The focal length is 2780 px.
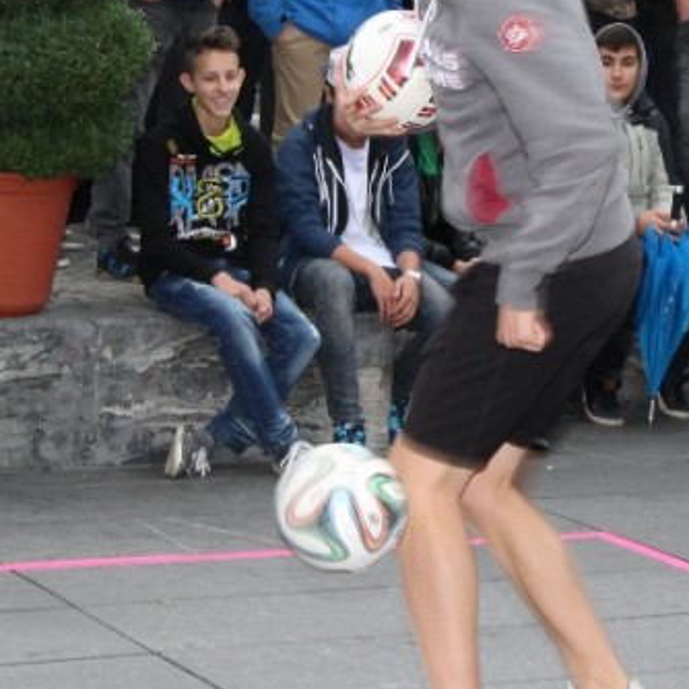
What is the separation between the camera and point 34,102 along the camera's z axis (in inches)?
339

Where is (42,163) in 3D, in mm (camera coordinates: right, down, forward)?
(-941, -563, 8684)

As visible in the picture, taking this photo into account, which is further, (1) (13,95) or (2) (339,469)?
(1) (13,95)

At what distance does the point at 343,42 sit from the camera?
1031cm

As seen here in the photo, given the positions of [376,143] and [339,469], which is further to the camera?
[376,143]

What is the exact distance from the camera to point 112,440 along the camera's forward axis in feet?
29.4

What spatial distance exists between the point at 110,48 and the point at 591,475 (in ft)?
6.79

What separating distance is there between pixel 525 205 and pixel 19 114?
3726 millimetres

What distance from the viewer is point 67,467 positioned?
29.2 ft

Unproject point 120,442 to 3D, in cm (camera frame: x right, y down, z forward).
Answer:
(-72, 31, 896)

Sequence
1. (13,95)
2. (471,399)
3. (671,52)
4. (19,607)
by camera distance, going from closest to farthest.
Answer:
1. (471,399)
2. (19,607)
3. (13,95)
4. (671,52)

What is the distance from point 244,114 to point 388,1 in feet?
2.81

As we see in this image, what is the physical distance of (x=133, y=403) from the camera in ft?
29.4

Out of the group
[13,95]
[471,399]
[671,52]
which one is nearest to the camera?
[471,399]

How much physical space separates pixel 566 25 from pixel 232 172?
3941 millimetres

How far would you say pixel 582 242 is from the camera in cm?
525

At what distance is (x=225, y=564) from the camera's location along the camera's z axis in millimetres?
7573

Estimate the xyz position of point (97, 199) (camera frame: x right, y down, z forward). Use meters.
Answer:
(-0.91, -0.54, 10.33)

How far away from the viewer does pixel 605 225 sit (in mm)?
5323

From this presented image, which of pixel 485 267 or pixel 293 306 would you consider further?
pixel 293 306

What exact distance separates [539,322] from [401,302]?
4.01 metres

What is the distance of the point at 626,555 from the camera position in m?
7.72

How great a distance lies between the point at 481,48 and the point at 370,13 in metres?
5.31
